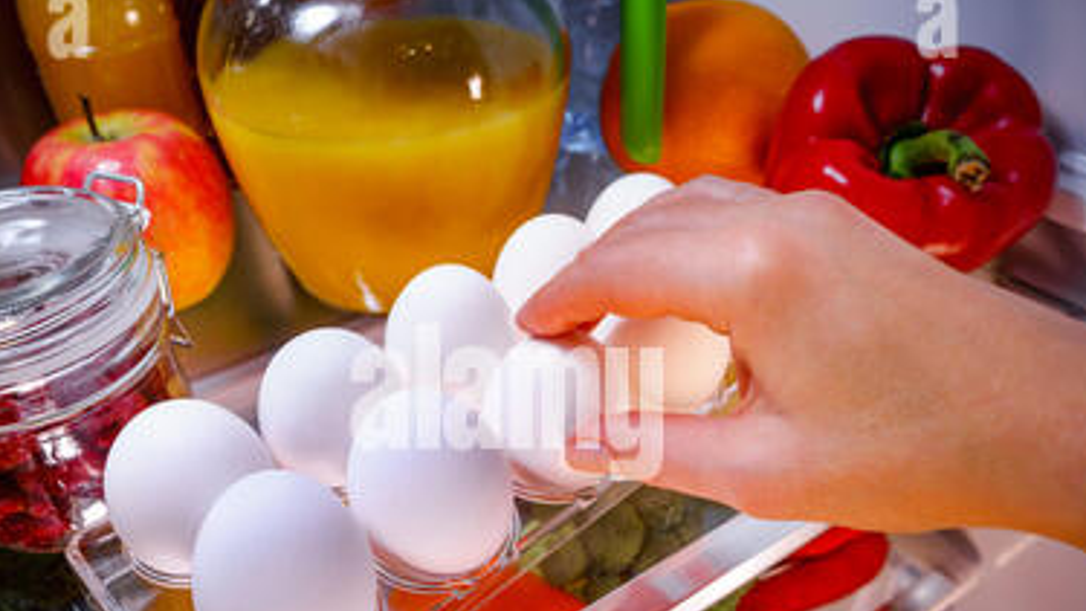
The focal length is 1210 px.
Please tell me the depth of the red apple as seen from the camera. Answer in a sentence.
The picture puts the red apple at a depth of 39.5 centimetres.
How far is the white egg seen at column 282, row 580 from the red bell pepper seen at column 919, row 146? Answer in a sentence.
From the white egg seen at column 282, row 580 to the red bell pepper seen at column 919, row 146 it is 27.5 centimetres.
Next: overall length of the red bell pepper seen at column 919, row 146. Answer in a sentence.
Tip to tip, the red bell pepper seen at column 919, row 146 measures about 9.7 centimetres.
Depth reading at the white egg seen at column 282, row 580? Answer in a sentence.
Looking through the camera, the white egg seen at column 282, row 580 is about 28.3 centimetres away.
